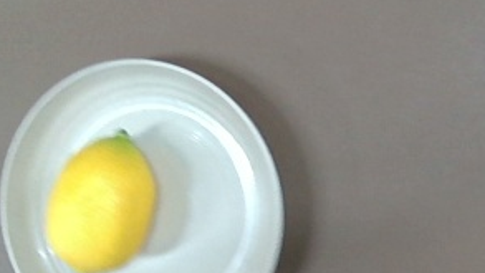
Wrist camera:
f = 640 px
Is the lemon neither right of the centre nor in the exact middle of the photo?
yes
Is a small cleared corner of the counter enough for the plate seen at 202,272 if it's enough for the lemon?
no
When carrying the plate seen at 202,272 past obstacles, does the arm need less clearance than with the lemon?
no
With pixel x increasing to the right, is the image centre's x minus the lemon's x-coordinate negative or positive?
positive
